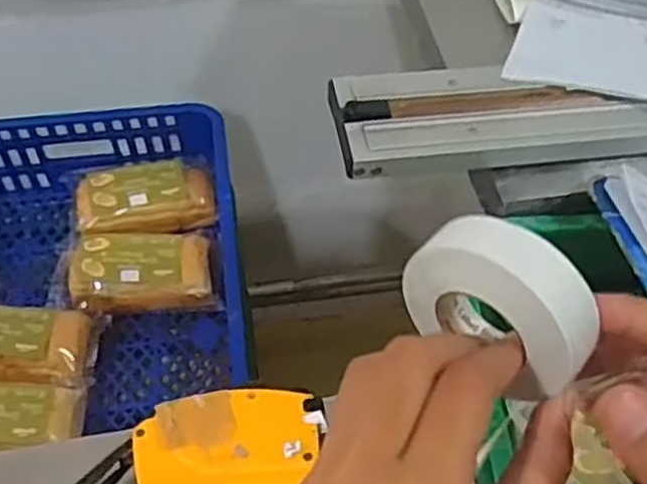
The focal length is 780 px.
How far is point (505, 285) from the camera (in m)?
0.236
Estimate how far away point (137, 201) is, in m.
1.093
